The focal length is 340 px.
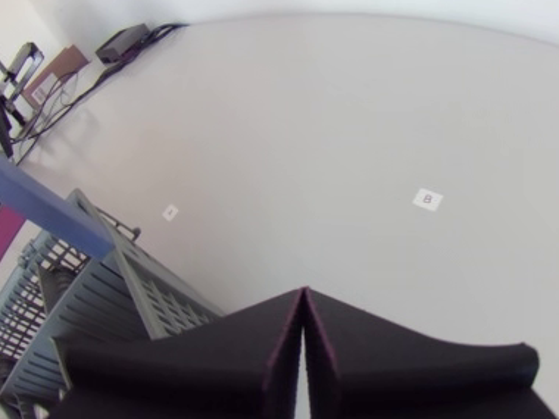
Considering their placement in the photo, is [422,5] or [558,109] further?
[422,5]

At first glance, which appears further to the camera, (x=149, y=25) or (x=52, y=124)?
(x=149, y=25)

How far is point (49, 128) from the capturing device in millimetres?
790

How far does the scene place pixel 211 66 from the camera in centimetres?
49.6

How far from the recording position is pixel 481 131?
229 mm

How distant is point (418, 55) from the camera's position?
0.315 meters

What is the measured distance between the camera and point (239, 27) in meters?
0.566

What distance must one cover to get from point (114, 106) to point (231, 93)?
33.2 cm

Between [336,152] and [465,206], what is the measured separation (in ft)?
0.387

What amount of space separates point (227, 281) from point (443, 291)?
15.3 centimetres

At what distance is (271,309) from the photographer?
7.6cm

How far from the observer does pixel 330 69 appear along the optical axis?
0.356 meters

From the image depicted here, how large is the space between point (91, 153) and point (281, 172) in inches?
15.61

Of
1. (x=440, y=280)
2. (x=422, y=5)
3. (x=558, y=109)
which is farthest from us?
(x=422, y=5)

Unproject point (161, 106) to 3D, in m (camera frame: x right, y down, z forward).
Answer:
(-0.186, -0.159, 0.482)

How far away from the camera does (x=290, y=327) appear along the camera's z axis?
67mm

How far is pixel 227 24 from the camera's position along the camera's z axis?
23.95 inches

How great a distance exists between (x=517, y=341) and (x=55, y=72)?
2329mm

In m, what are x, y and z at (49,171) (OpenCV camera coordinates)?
(-0.485, -0.078, 0.578)

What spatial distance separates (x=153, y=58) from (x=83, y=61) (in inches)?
59.88

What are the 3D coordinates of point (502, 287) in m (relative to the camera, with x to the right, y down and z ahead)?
(0.131, 0.047, 0.163)

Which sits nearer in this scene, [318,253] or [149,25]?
[318,253]

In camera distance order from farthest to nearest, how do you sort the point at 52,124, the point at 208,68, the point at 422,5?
the point at 52,124
the point at 208,68
the point at 422,5
